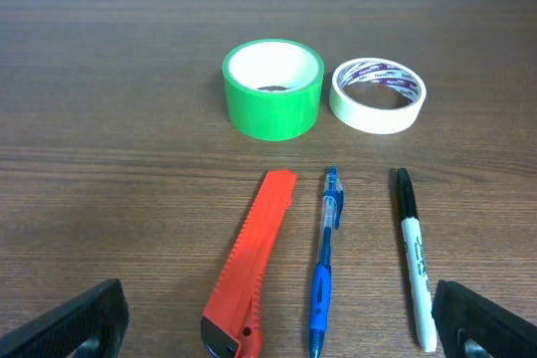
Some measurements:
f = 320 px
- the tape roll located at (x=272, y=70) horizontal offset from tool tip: 1.2 cm left
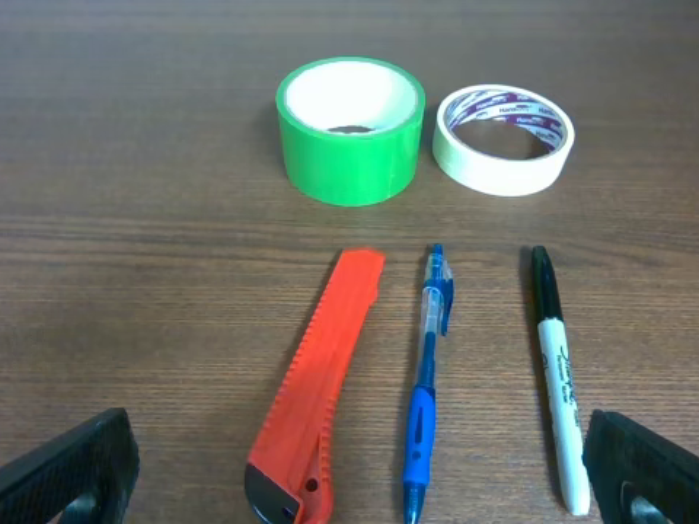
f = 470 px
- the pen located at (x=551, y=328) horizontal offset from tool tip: 9.0 cm right
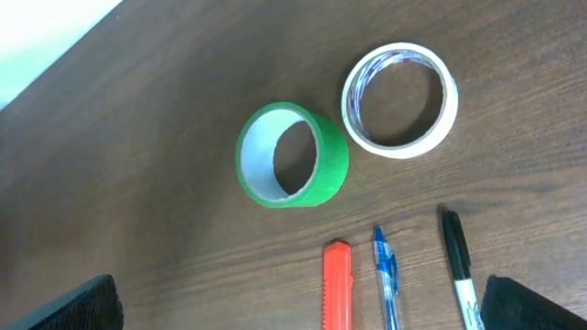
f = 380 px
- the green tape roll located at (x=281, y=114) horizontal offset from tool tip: 2.3 cm left
